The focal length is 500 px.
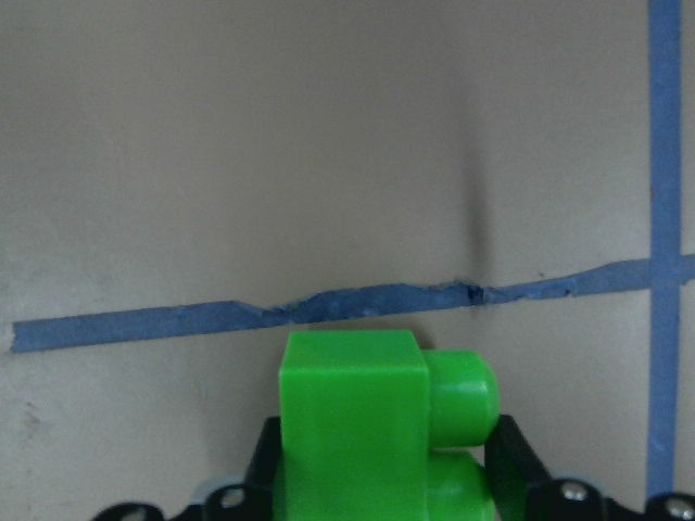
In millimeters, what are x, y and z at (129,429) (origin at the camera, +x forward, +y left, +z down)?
(167, 75, 57)

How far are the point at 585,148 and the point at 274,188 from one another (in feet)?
0.32

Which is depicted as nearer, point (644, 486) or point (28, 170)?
point (28, 170)

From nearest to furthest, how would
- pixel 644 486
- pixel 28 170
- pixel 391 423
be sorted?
1. pixel 391 423
2. pixel 28 170
3. pixel 644 486

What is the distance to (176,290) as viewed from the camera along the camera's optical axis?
0.16 m

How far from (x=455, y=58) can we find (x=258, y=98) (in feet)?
0.20

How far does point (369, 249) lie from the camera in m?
0.16

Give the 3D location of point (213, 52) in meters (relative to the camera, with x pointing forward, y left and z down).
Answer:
(0.146, 0.041, -0.060)

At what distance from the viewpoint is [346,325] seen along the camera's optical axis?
16.3 cm

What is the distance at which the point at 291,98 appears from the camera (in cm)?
15.0

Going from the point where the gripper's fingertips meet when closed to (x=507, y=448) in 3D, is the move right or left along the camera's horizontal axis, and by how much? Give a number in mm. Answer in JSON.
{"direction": "right", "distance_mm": 30}

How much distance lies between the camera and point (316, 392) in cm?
12.8

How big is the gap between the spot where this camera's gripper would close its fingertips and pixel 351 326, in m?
0.04

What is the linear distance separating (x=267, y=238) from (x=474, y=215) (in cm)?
6.5

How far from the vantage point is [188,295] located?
160mm

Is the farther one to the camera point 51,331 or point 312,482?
point 51,331

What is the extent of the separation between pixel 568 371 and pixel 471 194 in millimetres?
69

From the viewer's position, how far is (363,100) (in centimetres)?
15.0

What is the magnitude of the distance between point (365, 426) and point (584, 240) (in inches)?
3.59

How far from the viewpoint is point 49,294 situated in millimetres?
158

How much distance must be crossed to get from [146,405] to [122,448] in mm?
18

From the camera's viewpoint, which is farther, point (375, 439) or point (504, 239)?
point (504, 239)

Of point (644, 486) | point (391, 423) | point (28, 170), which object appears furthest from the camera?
point (644, 486)

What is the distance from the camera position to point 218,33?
0.14 metres

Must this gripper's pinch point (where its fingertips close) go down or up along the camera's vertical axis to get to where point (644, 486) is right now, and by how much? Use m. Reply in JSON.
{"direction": "down", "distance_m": 0.022}

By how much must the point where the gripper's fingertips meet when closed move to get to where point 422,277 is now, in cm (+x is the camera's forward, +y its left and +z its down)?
(0.1, -1.1, -5.4)

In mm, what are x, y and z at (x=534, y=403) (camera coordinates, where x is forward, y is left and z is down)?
(170, -61, 49)
